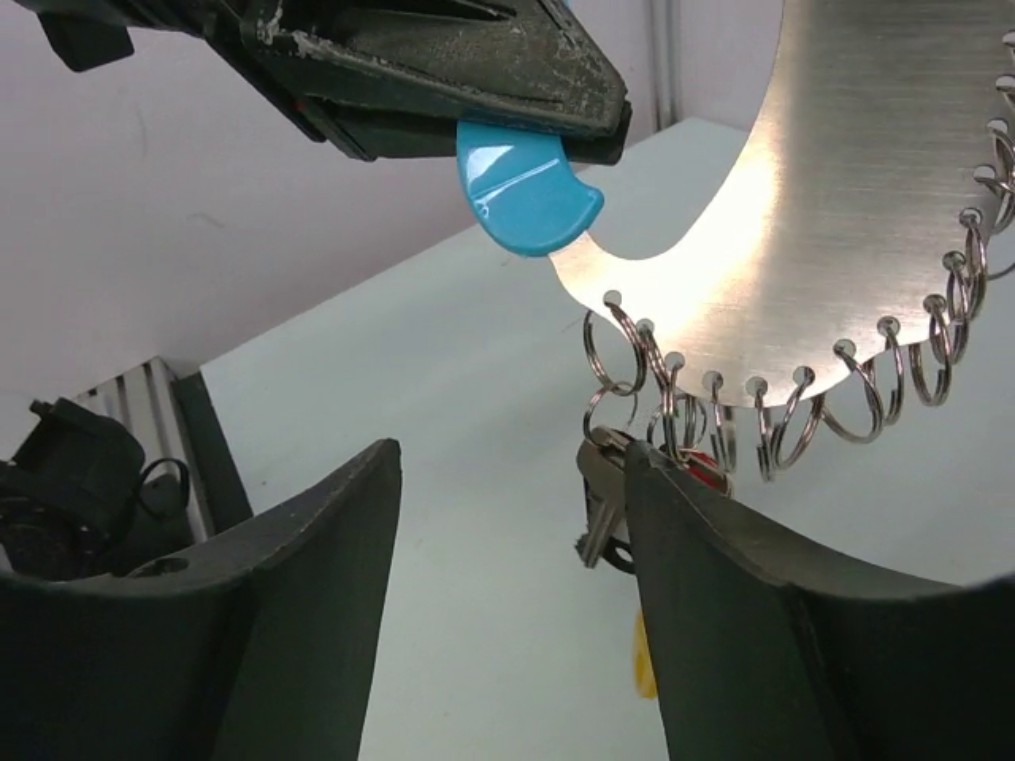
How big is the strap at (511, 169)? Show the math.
Actual size ≈ 3.6 cm
Endpoints: (477, 124), (567, 243)
Apparent size = sqrt((567 - 477)^2 + (243 - 124)^2) = 149 px
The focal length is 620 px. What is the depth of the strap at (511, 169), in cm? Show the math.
Distance = focal length * actual size / apparent size = 620 * 3.6 / 149 = 15.0 cm
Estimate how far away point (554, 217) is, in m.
0.14
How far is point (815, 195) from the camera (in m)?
0.13
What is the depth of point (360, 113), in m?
0.17
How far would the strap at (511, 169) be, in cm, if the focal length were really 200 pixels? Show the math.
Distance = focal length * actual size / apparent size = 200 * 3.6 / 149 = 4.8 cm
